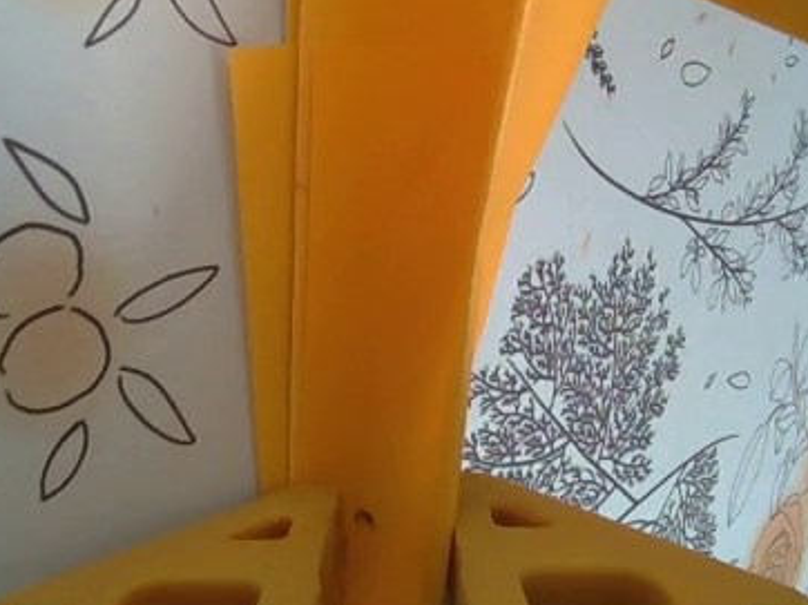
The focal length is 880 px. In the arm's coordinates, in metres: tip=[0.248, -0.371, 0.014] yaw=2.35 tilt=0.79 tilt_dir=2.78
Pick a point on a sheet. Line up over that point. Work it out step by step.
Sheet: pixel (427, 81)
Going straight down, the gripper lands at: (390, 519)
Offset right in the picture ~ -0.002 m
Offset up in the picture ~ 0.047 m
Picture right, in the arm's axes = (cos(yaw), sin(yaw)) = (cos(2.35), sin(2.35)) = (-0.703, 0.711)
Picture up, in the arm's axes = (-sin(yaw), cos(yaw)) = (-0.711, -0.703)
Move = offset right * picture right + offset up * picture up = -0.002 * (-0.703, 0.711) + 0.047 * (-0.711, -0.703) = (-0.032, -0.034) m
New position = tip + move = (0.248, -0.371) + (-0.032, -0.034) = (0.216, -0.405) m
Distance to move = sqrt((-0.032)**2 + (-0.034)**2) = 0.047 m
Already lined up (within 0.02 m)? 0.047 >= 0.02, so no
